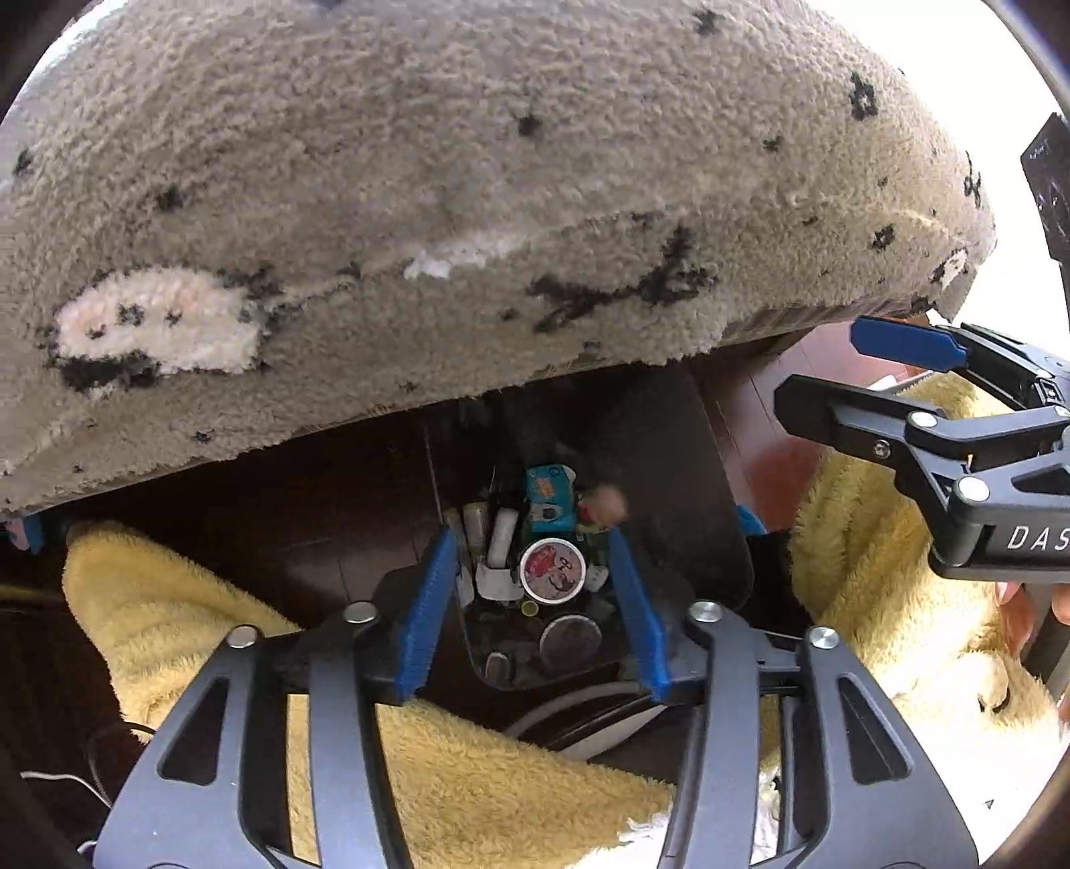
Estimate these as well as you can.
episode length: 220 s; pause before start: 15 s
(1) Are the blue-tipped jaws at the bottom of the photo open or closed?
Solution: Open, with a gap between
(2) Tell which is farther away: the round printed lid at (x=552, y=570) or the object at (x=435, y=221).
Solution: From the camera's viewpoint, the farther of the round printed lid at (x=552, y=570) and the object at (x=435, y=221) is the round printed lid.
(3) Would you mind estimating how wide the round printed lid at (x=552, y=570) is?
Solution: For the round printed lid at (x=552, y=570), the width is 0.066 m.
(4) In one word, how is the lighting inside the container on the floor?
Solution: Dim
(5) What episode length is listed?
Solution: 220 s
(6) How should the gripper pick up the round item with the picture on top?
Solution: Gently, by its opposite sides
